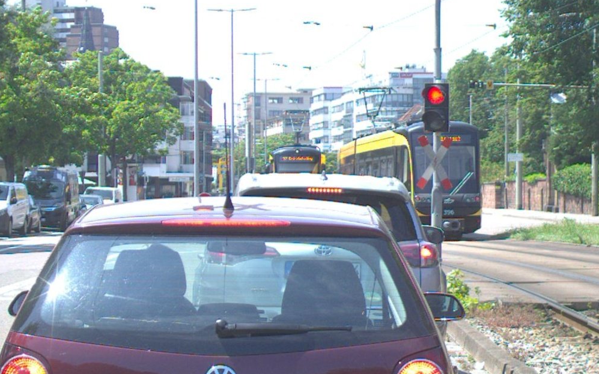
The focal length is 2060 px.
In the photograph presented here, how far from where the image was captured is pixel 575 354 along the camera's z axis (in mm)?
19220

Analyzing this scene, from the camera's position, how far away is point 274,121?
69834 mm

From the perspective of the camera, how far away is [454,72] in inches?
1226

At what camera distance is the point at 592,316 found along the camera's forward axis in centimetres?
2339

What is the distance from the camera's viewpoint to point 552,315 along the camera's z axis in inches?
939

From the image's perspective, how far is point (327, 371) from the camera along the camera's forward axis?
6.34 metres

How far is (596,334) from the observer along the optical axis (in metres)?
21.6
